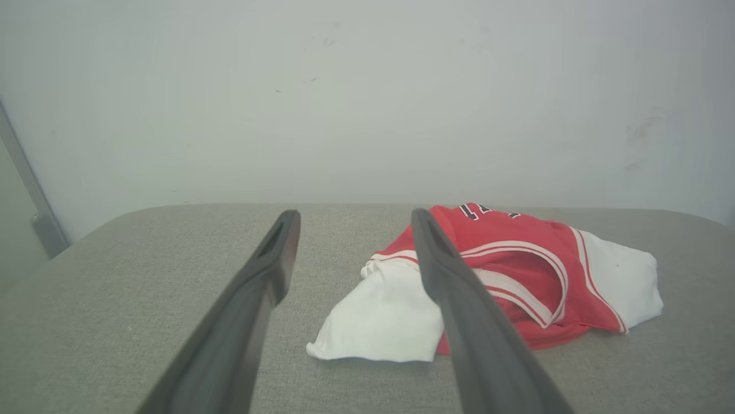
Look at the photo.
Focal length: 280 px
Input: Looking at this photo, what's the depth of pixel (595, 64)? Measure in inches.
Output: ~22.6 inches
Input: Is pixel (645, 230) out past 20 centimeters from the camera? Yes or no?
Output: Yes
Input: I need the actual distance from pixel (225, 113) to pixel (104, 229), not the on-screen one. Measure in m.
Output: ~0.302 meters
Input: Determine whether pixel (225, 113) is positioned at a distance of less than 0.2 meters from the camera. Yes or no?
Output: No
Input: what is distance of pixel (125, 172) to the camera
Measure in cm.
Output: ~63.3 centimeters
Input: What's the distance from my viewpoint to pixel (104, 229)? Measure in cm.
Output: ~40.7 centimeters
